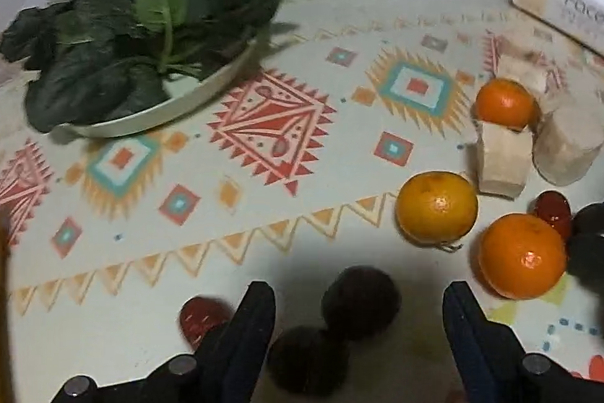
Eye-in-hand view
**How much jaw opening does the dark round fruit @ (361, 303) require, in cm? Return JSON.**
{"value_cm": 2.5}

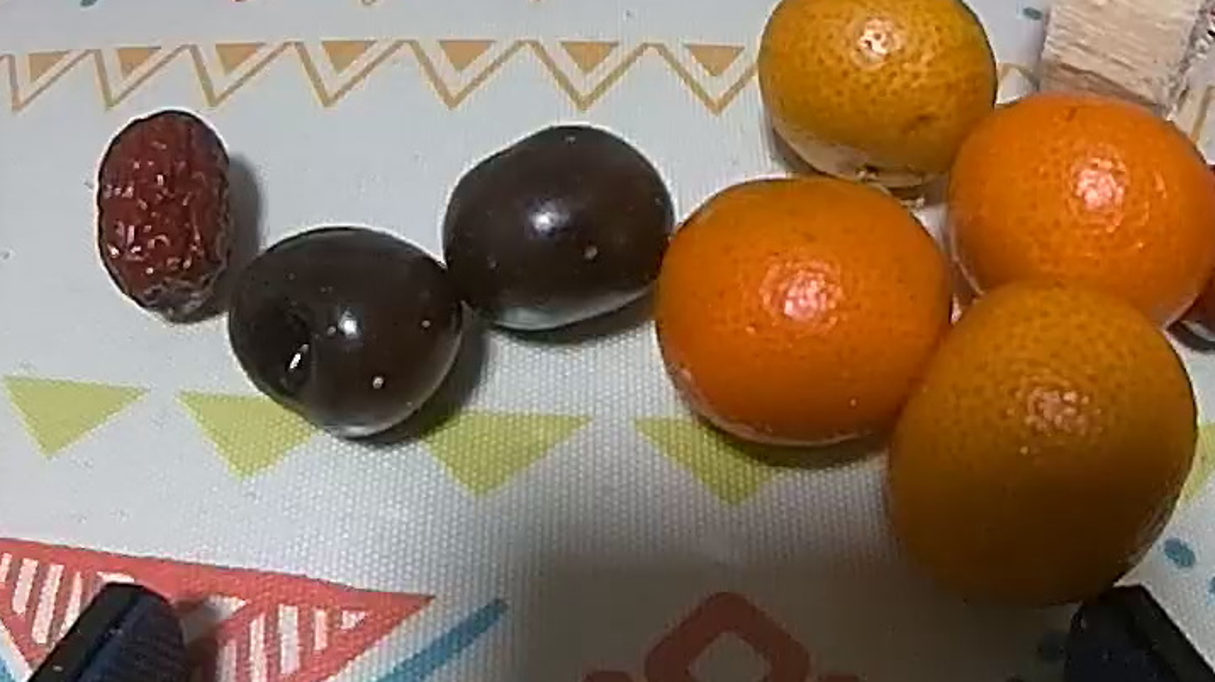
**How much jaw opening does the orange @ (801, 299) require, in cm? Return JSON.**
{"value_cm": 3.2}

